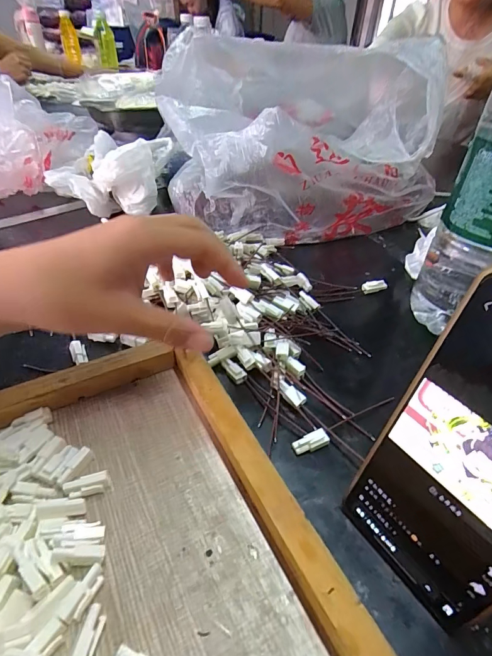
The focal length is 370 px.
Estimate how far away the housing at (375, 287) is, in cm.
40.6
